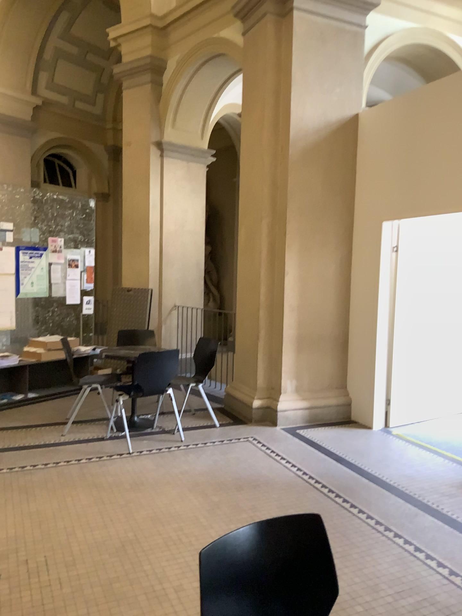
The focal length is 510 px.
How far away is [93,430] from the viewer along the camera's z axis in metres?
4.55

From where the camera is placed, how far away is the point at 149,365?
13.8ft

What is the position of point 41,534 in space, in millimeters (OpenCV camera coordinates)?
(-1052, 1256, 2816)

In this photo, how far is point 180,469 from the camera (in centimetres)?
379

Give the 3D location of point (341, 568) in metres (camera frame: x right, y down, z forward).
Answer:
(0.55, 1.32, 2.57)

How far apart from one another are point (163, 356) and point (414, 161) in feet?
8.96

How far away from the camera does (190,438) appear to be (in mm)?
4496

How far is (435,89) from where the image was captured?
4.22m

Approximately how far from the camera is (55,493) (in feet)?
10.9

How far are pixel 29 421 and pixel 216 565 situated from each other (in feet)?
12.9

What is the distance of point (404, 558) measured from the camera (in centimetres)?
267

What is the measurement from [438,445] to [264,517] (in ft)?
6.30

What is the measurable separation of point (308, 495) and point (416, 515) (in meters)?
0.68

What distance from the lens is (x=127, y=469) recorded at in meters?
3.75

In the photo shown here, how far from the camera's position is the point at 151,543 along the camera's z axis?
2.75 m

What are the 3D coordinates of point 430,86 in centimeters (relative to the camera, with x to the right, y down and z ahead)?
(167, -184, 428)
